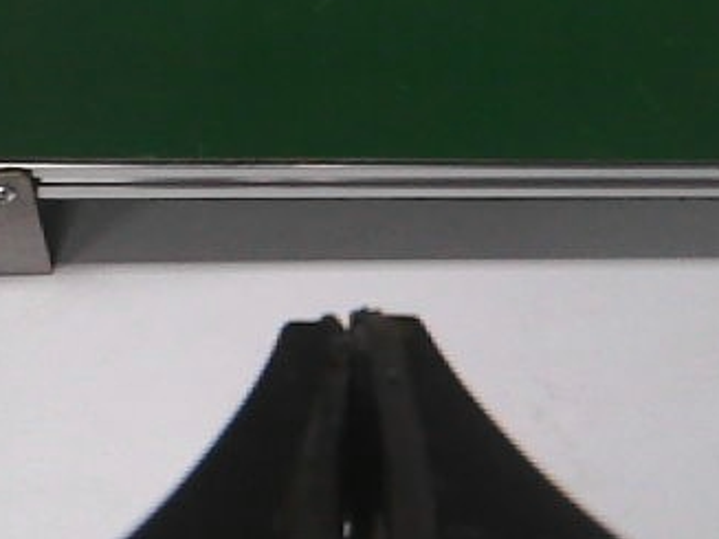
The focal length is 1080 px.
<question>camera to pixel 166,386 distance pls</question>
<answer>35.7 centimetres</answer>
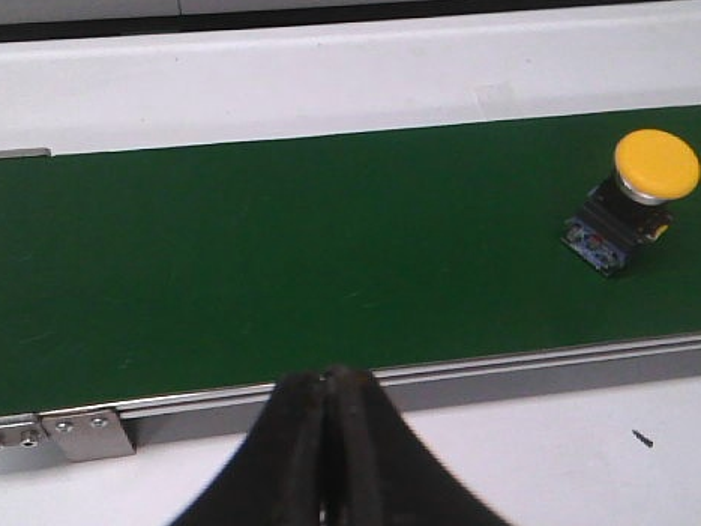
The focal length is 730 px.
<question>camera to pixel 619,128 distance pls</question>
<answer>45.0 centimetres</answer>
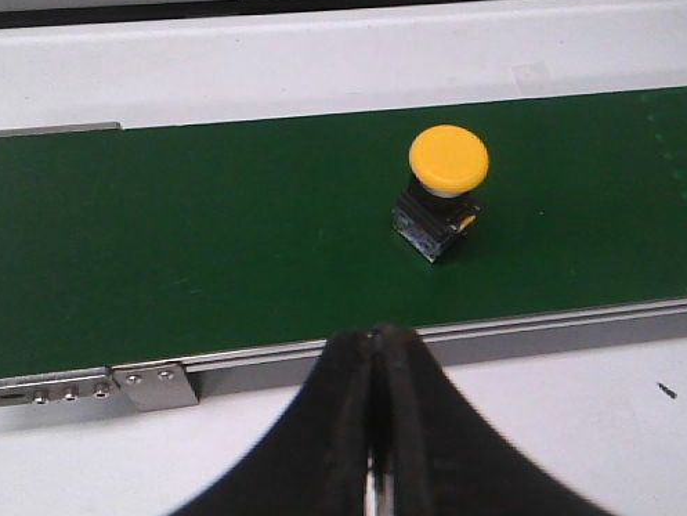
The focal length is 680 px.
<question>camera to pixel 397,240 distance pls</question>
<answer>38.1 centimetres</answer>
